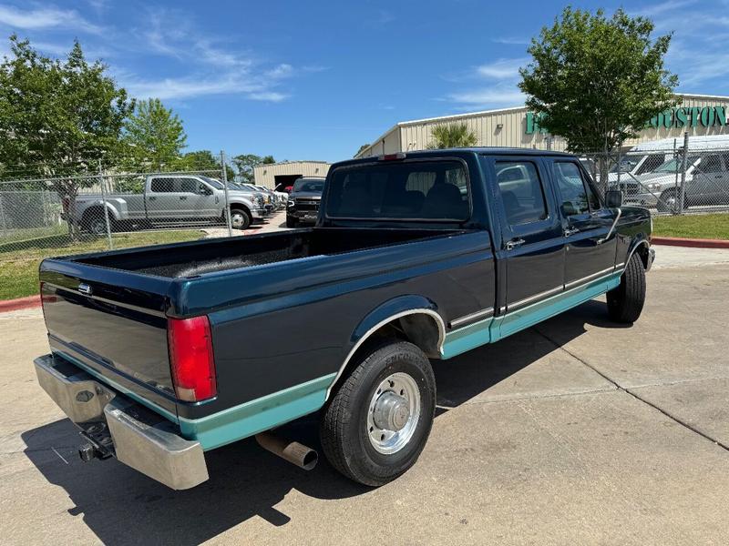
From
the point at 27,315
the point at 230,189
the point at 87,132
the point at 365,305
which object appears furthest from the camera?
the point at 230,189

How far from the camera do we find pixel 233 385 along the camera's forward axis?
84.6 inches

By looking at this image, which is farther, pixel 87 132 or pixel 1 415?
pixel 87 132

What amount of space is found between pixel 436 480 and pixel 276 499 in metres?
0.92

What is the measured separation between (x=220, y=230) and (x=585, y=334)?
13006mm

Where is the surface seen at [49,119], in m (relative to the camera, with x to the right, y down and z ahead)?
(-7.59, -3.70, 12.16)

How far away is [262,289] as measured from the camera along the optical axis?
7.18 feet

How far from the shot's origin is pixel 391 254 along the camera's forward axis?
2760 mm

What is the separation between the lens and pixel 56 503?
2.88 meters

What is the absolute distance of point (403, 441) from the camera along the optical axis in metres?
2.96

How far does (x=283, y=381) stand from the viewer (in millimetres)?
2316

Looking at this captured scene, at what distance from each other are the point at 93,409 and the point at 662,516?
301 cm

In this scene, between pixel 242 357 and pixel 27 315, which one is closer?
pixel 242 357

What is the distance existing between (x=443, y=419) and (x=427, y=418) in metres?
0.69

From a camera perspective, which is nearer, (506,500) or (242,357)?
(242,357)

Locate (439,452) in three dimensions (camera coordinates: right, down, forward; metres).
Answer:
(0.48, 1.16, 3.24)

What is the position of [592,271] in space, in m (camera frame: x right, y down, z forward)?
(2.12, -0.01, 4.69)

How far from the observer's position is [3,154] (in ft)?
41.2

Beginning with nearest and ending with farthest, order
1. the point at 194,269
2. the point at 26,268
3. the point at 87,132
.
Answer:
1. the point at 194,269
2. the point at 26,268
3. the point at 87,132

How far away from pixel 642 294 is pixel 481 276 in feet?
10.3

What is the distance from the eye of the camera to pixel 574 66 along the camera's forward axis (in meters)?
14.1

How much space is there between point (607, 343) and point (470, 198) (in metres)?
2.62

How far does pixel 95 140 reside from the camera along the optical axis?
1305cm
